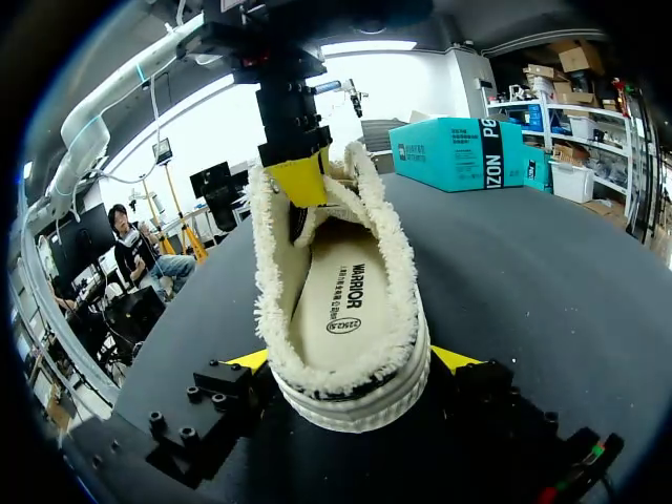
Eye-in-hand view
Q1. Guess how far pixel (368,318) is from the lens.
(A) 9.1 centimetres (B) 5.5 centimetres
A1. A

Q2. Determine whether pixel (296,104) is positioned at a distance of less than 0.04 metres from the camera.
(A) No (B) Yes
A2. A

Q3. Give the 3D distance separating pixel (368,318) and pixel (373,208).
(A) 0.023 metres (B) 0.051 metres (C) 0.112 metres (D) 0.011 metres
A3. B

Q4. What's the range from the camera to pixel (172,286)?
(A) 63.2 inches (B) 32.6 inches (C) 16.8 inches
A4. A

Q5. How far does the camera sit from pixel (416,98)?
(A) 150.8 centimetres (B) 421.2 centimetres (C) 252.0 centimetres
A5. C

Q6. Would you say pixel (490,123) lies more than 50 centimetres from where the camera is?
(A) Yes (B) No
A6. B

